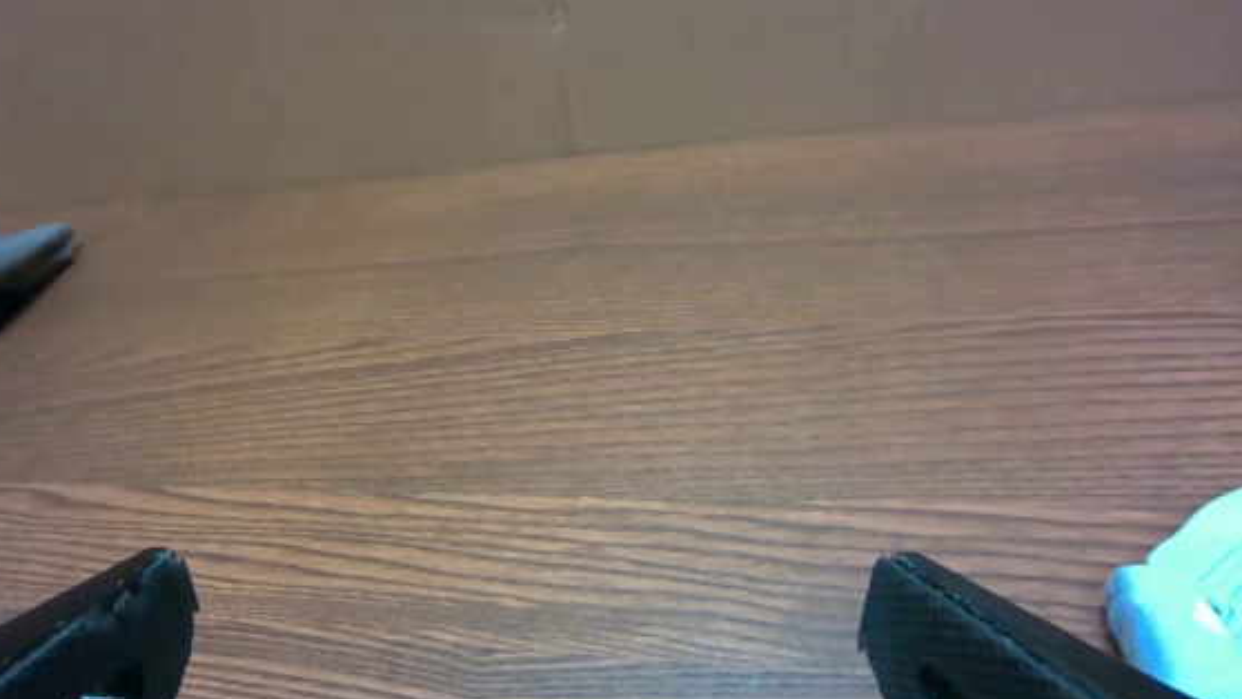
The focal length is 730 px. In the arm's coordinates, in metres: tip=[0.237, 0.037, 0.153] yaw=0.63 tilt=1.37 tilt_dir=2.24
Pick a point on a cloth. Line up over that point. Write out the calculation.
Cloth: at (1174, 597)
Where the gripper would land: below the picture
Offset right in the picture ≈ 0.172 m
Offset up in the picture ≈ 0.071 m
Picture right, in the arm's axes = (cos(yaw), sin(yaw)) = (cos(0.63), sin(0.63)) = (0.808, 0.589)
Picture up, in the arm's axes = (-sin(yaw), cos(yaw)) = (-0.589, 0.808)
Move = offset right × picture right + offset up × picture up = 0.172 × (0.808, 0.589) + 0.071 × (-0.589, 0.808) = (0.097, 0.159) m
New position = tip + move = (0.237, 0.037) + (0.097, 0.159) = (0.334, 0.196) m
Length of the move = √(0.097² + 0.159²) = 0.186 m
Lined up before moving (within 0.02 m)? 0.186 ≥ 0.02, so no
